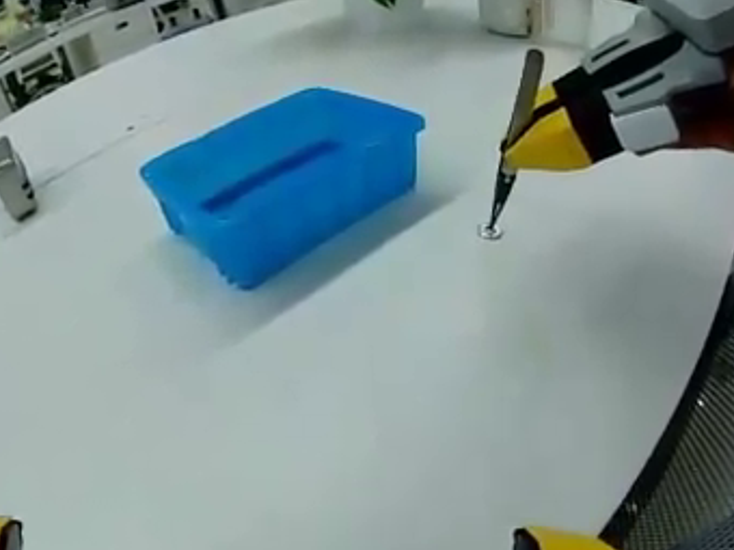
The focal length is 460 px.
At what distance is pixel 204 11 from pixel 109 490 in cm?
372.0

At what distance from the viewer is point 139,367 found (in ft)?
0.74

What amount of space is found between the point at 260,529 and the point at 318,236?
17.2cm

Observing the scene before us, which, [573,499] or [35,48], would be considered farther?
[35,48]

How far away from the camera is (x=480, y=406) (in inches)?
7.87

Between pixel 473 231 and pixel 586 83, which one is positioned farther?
pixel 473 231

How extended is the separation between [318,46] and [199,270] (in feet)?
1.71

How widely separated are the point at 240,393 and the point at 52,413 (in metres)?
0.11

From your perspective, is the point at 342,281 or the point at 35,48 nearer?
the point at 342,281

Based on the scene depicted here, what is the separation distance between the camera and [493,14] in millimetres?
653

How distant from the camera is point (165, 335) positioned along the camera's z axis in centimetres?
24.1

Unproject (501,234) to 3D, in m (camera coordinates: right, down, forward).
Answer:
(0.088, -0.027, 0.288)

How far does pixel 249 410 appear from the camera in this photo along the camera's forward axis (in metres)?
0.20

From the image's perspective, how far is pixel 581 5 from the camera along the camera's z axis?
0.56 m

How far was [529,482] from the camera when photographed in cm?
17.1

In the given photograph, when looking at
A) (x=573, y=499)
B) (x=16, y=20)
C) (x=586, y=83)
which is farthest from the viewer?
(x=16, y=20)

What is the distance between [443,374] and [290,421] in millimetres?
76

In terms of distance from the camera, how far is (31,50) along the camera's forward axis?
5.946ft

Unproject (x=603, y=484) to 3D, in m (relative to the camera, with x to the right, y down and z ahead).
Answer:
(0.108, 0.086, 0.166)

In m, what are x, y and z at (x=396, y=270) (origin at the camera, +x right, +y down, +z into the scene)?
(0.017, -0.003, 0.269)

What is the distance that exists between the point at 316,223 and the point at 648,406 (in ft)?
0.69

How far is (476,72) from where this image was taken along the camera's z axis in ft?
1.71

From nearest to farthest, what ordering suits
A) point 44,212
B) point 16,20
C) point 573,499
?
point 573,499 → point 44,212 → point 16,20
